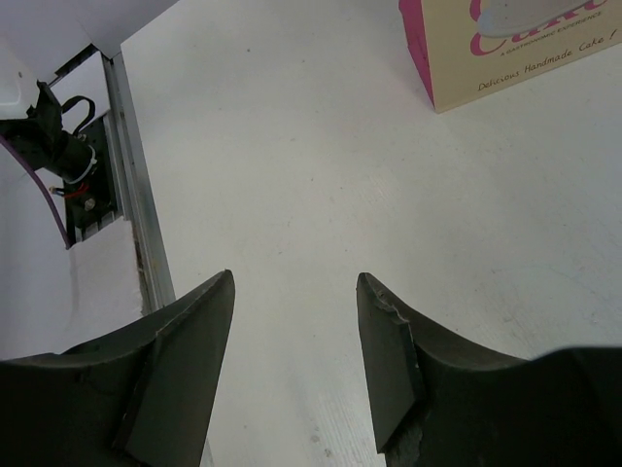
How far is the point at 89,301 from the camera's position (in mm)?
481

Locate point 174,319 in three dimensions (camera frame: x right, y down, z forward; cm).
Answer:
(-3.4, 2.0, 9.4)

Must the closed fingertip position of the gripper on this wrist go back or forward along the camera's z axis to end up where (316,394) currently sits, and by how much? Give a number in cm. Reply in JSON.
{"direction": "forward", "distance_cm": 18.2}

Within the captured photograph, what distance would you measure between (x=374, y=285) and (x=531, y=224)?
0.26 meters

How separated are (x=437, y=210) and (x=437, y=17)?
0.532ft

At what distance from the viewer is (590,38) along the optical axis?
342 mm

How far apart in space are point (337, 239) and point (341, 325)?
8.6cm

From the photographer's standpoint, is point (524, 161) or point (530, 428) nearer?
point (530, 428)

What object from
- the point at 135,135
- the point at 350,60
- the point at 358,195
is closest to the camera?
the point at 358,195

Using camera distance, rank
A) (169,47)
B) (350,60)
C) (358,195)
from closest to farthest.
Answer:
(358,195)
(350,60)
(169,47)

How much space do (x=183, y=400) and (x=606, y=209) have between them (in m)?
0.35

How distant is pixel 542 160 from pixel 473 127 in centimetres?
7.1

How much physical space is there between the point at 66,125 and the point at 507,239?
72.5 cm

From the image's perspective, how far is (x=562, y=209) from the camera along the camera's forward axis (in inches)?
12.39

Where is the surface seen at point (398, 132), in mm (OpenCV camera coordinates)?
(93, -113, 404)

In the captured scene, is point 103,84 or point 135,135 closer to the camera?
point 135,135

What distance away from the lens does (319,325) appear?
35.5 cm

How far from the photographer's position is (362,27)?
1.600 ft

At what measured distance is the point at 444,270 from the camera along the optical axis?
13.07 inches

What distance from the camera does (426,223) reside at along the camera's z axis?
1.164 ft

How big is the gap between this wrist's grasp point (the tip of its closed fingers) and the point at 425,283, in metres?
0.21

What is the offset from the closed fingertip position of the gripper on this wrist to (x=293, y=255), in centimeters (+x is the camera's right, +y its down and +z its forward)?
(-1.2, 0.0, 24.6)

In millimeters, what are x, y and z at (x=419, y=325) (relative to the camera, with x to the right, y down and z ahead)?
(26, 21, 93)

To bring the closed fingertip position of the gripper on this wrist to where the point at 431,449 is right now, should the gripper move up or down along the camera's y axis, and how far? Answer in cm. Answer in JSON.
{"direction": "down", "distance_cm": 2.1}

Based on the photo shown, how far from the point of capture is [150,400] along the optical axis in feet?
0.24

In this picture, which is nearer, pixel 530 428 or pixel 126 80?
pixel 530 428

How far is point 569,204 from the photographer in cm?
31.5
